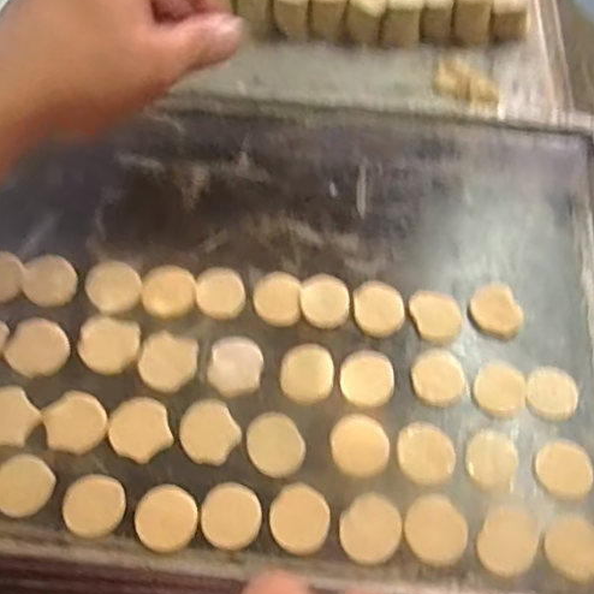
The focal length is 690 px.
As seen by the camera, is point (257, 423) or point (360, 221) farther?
point (360, 221)

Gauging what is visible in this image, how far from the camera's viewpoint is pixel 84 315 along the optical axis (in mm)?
388

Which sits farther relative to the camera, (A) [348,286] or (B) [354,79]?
(B) [354,79]

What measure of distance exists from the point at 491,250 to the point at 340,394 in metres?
0.14

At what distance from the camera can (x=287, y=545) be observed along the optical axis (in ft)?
1.06

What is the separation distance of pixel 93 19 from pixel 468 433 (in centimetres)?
26.3

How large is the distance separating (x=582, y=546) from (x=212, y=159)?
319mm

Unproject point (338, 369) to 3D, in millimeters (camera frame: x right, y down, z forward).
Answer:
(22, 41, 374)

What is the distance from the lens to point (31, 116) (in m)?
0.29

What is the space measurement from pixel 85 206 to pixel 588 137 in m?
0.34

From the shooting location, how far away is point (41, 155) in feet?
1.52

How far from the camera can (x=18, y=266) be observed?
1.337ft

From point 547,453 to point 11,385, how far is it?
0.941ft

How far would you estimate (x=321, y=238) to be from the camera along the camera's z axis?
42.8cm

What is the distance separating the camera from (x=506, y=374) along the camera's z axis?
378 mm

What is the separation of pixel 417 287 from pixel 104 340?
18.3cm

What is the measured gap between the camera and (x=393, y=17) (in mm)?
613

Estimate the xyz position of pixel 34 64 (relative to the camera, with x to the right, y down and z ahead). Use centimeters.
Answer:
(-10.6, -9.2, 29.0)

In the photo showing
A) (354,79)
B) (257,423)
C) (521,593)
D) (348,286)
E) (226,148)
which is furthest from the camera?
(354,79)

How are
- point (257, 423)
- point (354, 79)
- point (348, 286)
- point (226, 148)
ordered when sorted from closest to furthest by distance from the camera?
1. point (257, 423)
2. point (348, 286)
3. point (226, 148)
4. point (354, 79)

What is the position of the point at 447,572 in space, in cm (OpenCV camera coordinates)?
(7.3, 13.4, 31.9)

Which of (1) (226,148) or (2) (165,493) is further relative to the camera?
(1) (226,148)

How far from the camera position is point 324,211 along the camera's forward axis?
44.0 cm
